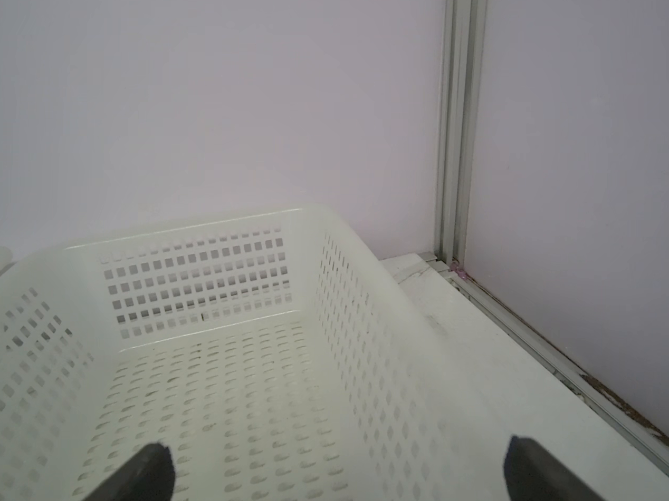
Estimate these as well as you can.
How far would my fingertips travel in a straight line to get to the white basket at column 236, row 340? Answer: 26.0 cm
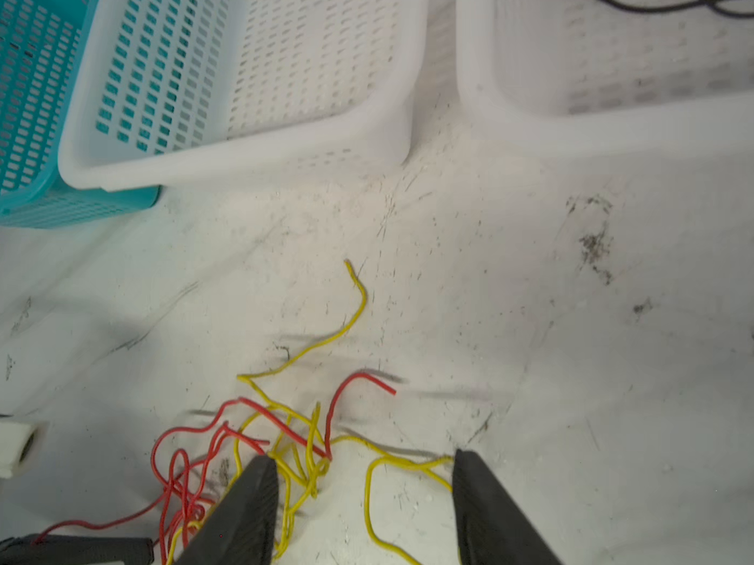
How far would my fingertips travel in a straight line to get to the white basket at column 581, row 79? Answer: 23.7 cm
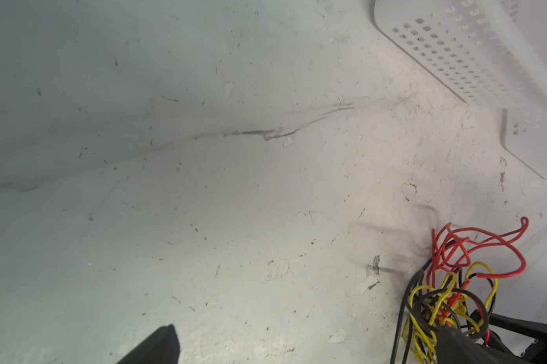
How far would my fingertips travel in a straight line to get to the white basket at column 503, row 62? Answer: 26.4 cm
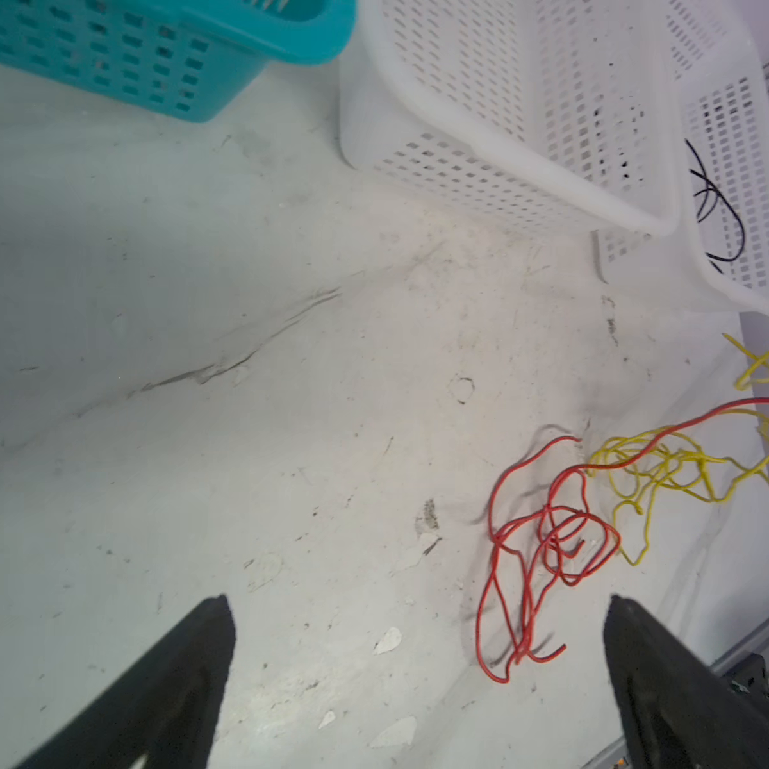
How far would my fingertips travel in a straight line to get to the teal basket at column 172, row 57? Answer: 21.3 cm
